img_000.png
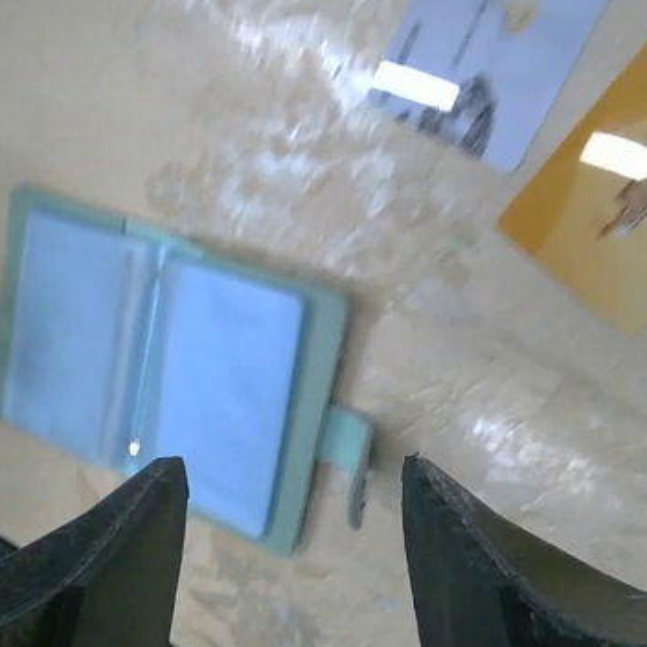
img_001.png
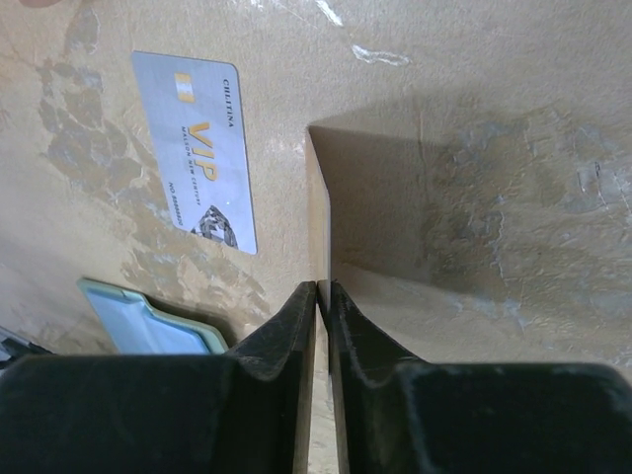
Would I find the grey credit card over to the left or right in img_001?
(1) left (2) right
(1)
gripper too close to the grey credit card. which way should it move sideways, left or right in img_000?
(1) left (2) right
(1)
